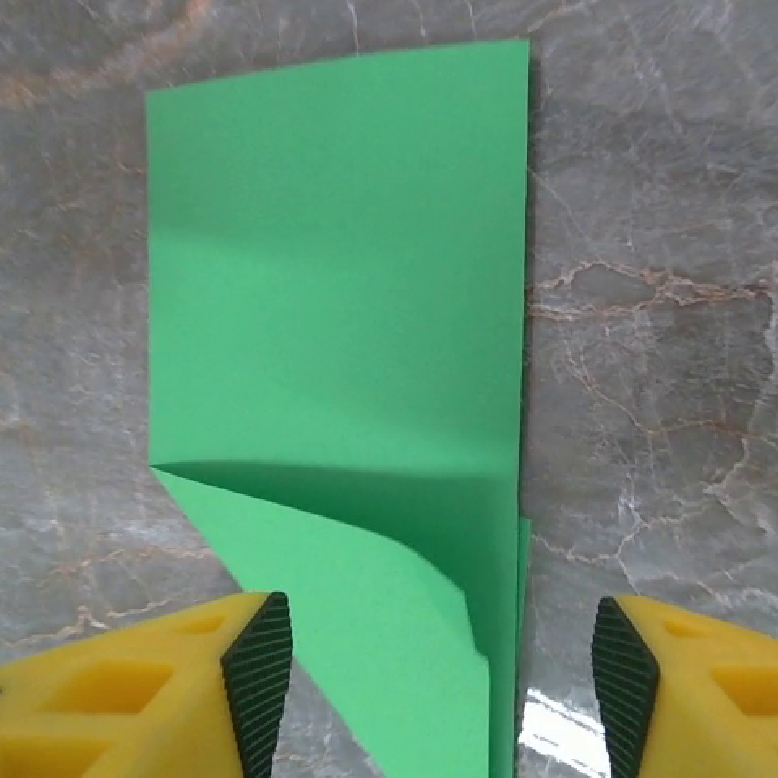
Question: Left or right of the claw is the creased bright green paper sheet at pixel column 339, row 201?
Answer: left

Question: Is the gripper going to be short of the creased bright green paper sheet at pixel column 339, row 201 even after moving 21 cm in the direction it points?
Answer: No

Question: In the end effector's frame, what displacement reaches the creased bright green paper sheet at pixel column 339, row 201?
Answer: Left by 2.4 cm, up by 4.6 cm, forward by 8.4 cm

